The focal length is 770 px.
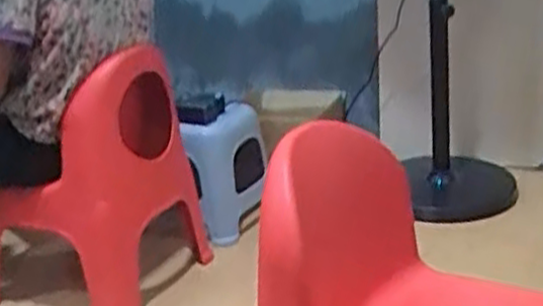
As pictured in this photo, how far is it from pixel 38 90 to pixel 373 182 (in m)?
0.745

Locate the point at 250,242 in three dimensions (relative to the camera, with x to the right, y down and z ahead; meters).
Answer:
(-0.054, 0.229, 1.984)

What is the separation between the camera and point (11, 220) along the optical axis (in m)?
1.718

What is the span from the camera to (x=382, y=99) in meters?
2.884

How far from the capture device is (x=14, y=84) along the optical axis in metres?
1.554

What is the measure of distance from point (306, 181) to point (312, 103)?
119.5 centimetres

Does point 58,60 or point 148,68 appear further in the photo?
point 148,68

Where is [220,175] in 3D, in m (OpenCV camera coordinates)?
(-0.132, 0.060, 2.036)

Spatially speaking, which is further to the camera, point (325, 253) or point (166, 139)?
point (166, 139)

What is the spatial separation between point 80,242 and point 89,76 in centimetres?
35.7

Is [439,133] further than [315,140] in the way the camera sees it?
Yes

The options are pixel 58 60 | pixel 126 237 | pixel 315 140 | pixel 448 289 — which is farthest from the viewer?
pixel 126 237

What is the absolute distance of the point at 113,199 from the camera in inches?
66.23

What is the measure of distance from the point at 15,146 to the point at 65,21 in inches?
12.25

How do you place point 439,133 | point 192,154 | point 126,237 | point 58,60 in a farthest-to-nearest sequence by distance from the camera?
1. point 439,133
2. point 192,154
3. point 126,237
4. point 58,60

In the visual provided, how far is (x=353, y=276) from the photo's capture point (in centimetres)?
119.7

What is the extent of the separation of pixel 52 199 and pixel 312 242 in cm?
65.7

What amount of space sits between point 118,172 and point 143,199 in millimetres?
84

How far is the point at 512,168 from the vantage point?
2.358m

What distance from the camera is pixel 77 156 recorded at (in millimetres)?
1626

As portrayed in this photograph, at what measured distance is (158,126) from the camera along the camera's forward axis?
1752 millimetres

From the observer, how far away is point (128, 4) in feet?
5.301

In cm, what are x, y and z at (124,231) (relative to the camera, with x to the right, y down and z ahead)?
(-31.8, 17.0, 169.7)
